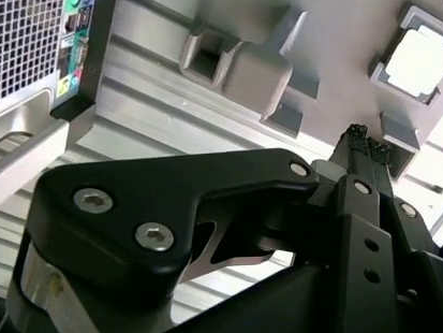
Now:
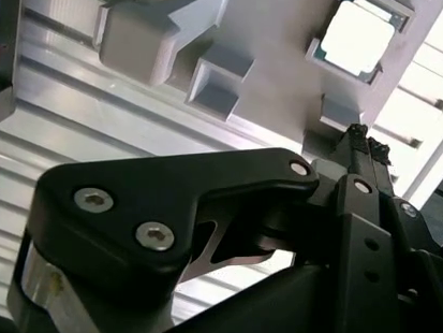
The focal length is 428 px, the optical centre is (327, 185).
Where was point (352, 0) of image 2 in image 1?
[417, 29]
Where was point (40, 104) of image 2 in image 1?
[115, 120]
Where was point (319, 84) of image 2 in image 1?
[375, 103]
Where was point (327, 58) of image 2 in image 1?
[390, 81]
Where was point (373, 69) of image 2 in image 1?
[432, 91]
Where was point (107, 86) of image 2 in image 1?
[180, 104]
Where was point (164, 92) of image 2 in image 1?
[233, 110]
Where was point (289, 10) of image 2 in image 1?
[356, 36]
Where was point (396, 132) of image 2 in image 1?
out of view
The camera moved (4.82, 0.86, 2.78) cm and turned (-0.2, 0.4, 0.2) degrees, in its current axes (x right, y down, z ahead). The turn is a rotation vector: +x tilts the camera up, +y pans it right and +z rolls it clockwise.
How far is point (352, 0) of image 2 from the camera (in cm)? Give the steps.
Match in image 1: (417, 29)
Lens distortion: small
Without the rotation = (417, 29) rotated by (0.2, -0.4, -0.2) degrees = (413, 27)
Parallax in x = 413 - 352 = 61 px
Pixels from centre = 413 - 327 = 86 px
Depth = (focal length · move right - pixels from centre · move ahead) / parallax = (428 · 4.82 - 86 · 2.78) / 61 = (2062.96 - 239.08) / 61 = 1823.88 / 61 = 29.9 cm
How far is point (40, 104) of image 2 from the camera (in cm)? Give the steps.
Match in image 1: (115, 120)
Lens distortion: too large to triangulate
Depth by eye ≈ 36.0 cm
